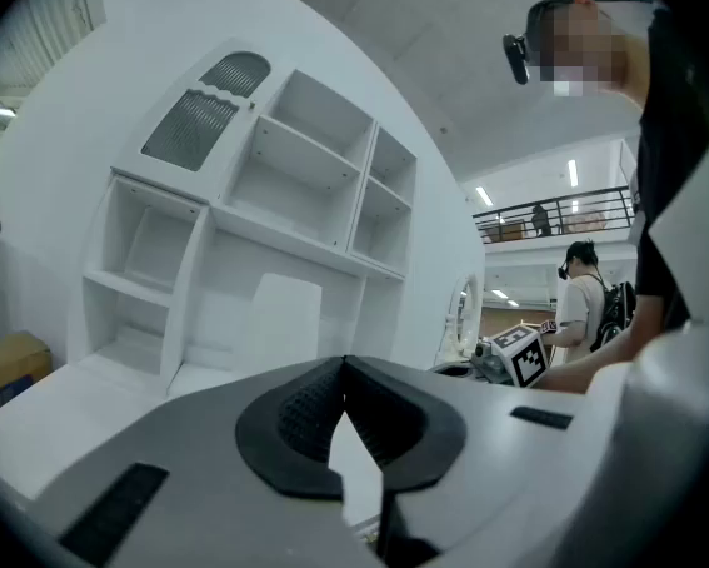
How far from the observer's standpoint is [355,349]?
878 mm

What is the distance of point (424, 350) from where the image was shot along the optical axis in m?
1.30

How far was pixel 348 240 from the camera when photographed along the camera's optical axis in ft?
1.95

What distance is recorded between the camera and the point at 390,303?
2.559 ft

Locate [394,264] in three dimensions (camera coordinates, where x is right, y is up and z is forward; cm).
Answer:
(17.3, 8.3, 80.4)

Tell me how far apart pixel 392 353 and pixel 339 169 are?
0.73 m

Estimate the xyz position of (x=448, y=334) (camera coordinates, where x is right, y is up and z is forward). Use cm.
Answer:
(79.9, -43.8, 151.2)

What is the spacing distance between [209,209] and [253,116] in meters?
0.30

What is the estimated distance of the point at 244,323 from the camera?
24.91 inches

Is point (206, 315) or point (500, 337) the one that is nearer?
point (500, 337)

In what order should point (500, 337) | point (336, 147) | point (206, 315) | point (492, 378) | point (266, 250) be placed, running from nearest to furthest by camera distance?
point (492, 378)
point (500, 337)
point (206, 315)
point (266, 250)
point (336, 147)

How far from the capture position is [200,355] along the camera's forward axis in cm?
52.5

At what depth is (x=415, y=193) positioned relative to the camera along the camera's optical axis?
0.81 m

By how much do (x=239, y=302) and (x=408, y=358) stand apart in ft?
3.42

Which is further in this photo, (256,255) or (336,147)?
(336,147)

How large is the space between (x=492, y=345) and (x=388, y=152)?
37.01 inches

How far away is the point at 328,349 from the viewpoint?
2.730 ft
